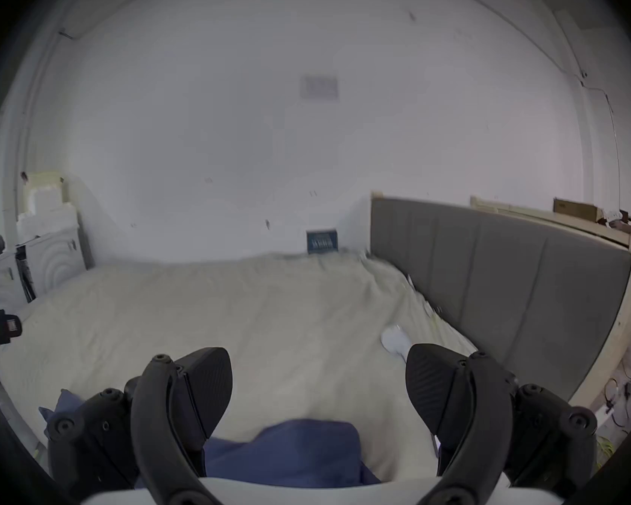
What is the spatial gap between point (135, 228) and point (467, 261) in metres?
1.73

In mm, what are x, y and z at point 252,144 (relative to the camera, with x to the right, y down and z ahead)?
(-357, -601, 1069)

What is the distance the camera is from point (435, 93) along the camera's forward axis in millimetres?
1025

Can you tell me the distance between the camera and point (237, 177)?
3.648ft

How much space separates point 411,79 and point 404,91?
124 mm

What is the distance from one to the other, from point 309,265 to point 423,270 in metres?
0.54

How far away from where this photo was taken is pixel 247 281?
85.1cm

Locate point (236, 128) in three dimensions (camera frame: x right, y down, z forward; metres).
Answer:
(-0.453, -0.700, 1.032)

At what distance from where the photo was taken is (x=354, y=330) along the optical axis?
1.665 ft

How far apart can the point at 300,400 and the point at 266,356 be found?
14.5cm

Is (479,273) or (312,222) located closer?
(479,273)

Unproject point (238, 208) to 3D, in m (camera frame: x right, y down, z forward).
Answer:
(-0.442, -0.249, 1.158)

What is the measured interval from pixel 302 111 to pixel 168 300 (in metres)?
1.15

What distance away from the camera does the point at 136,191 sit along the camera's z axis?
1054 mm

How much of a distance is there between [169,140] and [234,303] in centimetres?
110.6

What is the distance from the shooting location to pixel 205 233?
3.849 feet

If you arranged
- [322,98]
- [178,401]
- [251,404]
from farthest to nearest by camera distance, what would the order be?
[322,98], [251,404], [178,401]

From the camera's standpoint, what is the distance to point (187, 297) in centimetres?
72.9

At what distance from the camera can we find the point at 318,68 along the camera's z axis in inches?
37.71

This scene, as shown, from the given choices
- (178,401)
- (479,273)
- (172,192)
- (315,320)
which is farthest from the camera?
(172,192)

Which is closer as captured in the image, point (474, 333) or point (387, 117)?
point (474, 333)

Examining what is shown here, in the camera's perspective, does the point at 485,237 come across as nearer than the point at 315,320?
Yes

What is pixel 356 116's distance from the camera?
1.06 meters
